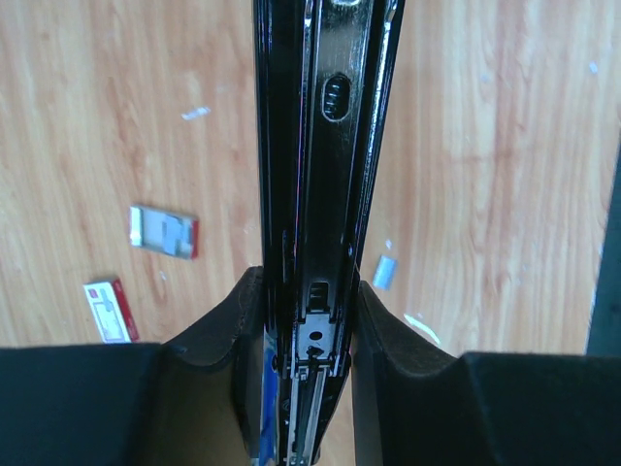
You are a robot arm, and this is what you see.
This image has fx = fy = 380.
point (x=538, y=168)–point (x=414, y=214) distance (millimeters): 83
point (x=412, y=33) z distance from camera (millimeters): 244
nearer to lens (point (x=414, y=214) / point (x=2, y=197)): point (x=414, y=214)
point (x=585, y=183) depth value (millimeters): 236
